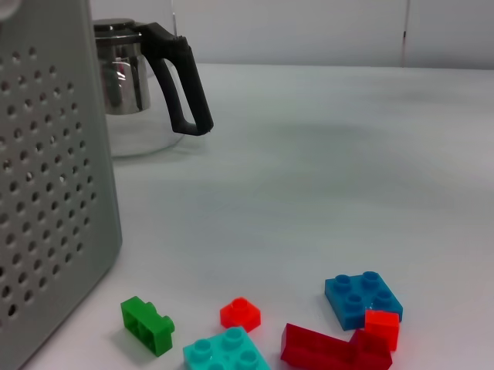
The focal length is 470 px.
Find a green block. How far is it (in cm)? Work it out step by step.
Position in the image: (153, 329)
Endpoints: (124, 301), (171, 345)
Size in the image = √((171 - 124)² + (345 - 301)²) = 64 px
Real size ≈ 3.4 cm
Distance from the camera = focal length · real size / size in the image = 470 · 3.4 / 64 = 25.0 cm
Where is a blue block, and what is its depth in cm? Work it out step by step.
Position in the image: (350, 294)
Endpoints: (331, 305), (392, 294)
Size in the image = √((392 - 331)² + (305 - 294)²) = 62 px
Real size ≈ 3.2 cm
Distance from the camera = focal length · real size / size in the image = 470 · 3.2 / 62 = 24.3 cm
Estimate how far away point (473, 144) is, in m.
0.46
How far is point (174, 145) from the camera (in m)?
0.49
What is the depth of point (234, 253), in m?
0.31
